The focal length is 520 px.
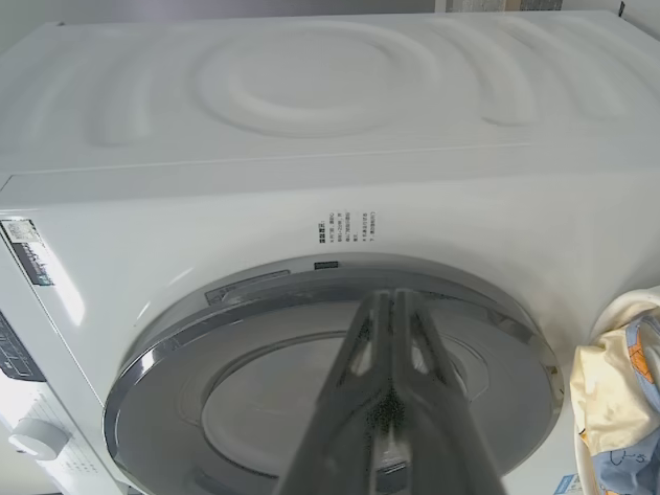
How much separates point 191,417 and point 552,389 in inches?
15.12

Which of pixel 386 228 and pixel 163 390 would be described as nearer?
pixel 386 228

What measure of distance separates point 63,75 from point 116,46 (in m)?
0.091

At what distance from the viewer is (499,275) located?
46.0 centimetres

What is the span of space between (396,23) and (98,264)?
0.483 m

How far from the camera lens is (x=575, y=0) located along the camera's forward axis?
2.803 ft

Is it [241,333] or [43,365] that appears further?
[43,365]

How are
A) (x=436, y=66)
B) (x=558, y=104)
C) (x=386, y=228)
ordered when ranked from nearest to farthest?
1. (x=386, y=228)
2. (x=558, y=104)
3. (x=436, y=66)

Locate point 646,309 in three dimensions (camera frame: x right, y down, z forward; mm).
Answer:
(286, 57, 437)

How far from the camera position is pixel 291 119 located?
47.9cm

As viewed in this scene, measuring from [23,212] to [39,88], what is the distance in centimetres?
22.6

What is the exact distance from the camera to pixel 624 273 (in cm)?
47.1

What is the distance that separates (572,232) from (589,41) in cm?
34.6

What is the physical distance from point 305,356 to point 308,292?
0.129 metres

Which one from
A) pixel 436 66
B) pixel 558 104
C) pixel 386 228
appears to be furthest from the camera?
pixel 436 66

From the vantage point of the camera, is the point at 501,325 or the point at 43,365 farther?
the point at 43,365

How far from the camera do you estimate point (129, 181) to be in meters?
0.415

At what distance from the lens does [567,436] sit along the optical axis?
2.198 ft

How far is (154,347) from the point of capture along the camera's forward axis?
45.7 cm

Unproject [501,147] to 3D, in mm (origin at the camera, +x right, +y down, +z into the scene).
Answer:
(148, -87, 430)

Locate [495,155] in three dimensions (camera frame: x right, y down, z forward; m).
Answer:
(0.138, -0.077, 0.420)

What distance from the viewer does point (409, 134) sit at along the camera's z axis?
1.486ft

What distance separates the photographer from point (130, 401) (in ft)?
1.649
